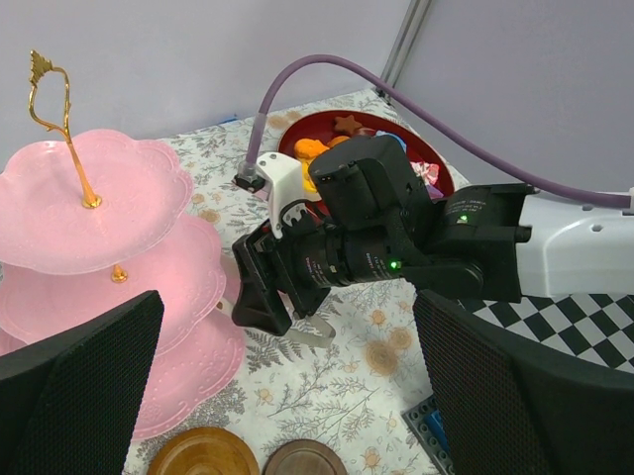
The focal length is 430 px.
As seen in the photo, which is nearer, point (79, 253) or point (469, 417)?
point (469, 417)

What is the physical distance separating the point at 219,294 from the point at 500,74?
63.0 cm

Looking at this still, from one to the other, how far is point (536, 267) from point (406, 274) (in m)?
0.085

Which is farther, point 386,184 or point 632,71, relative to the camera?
point 632,71

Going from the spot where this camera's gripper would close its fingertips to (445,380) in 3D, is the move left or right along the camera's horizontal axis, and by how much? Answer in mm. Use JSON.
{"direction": "right", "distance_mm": 45}

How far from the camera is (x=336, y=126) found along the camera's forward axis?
77.0cm

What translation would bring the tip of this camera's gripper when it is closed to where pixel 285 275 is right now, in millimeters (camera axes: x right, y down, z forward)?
(-19, 14, 232)

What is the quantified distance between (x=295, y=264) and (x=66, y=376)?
0.305 m

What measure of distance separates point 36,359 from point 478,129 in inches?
33.46

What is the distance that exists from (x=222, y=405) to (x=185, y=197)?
24.5 cm

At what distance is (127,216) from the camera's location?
31.8 cm

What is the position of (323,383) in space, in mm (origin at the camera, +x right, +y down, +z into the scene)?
(7, 169, 491)

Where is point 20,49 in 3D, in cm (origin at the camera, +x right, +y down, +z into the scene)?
(-34.0, -21.5, 46.8)

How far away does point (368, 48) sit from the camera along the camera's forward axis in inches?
32.48

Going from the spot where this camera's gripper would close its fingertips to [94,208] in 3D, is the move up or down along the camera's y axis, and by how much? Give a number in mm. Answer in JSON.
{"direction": "up", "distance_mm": 43}

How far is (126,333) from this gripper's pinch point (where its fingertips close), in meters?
0.056

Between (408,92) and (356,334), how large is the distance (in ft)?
1.909

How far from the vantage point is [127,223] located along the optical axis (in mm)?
314

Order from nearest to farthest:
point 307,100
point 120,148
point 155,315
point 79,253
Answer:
point 155,315
point 79,253
point 120,148
point 307,100

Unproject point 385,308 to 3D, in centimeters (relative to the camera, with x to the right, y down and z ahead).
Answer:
(9.1, 9.5, 57.6)

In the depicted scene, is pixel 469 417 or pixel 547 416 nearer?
pixel 547 416

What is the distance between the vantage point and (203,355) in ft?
1.544

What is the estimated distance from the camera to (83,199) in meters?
0.321

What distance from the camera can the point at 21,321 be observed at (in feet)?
1.106

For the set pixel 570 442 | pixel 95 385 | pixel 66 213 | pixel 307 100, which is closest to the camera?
pixel 570 442

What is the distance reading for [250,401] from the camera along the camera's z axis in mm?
460

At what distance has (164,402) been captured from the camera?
1.404 feet
